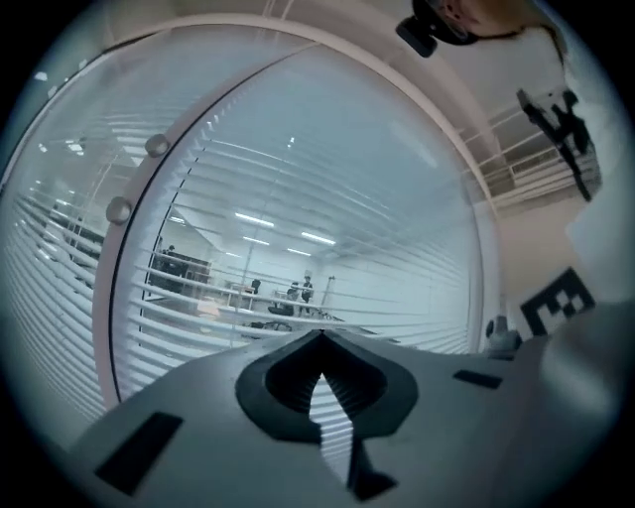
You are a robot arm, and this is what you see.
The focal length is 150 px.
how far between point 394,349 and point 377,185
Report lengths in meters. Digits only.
0.288
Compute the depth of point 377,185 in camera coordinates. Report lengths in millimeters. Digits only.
270
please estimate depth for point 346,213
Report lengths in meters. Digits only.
0.240
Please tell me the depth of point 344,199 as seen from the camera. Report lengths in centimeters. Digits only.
23.9
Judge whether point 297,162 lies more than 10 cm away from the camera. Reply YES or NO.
YES
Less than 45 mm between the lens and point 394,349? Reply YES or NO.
NO
